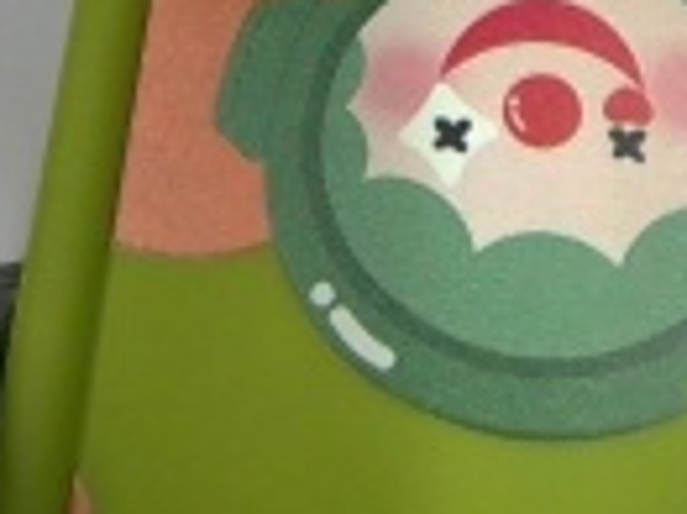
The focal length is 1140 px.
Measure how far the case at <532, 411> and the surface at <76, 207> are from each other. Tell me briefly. The straight-line distance between the case at <532, 411> and the surface at <76, 207> is 3.2 cm.
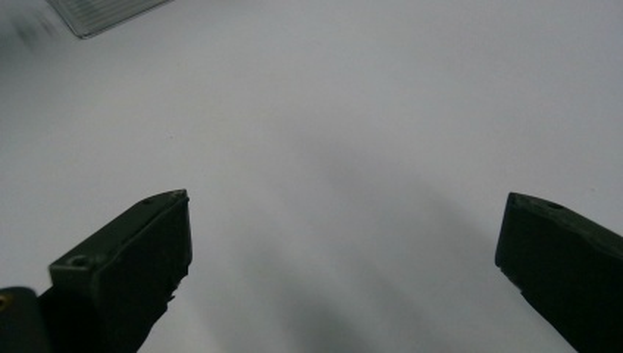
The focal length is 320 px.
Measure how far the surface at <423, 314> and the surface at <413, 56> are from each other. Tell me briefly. The straight-line distance between the surface at <423, 314> and the surface at <413, 56> is 16.6 cm.
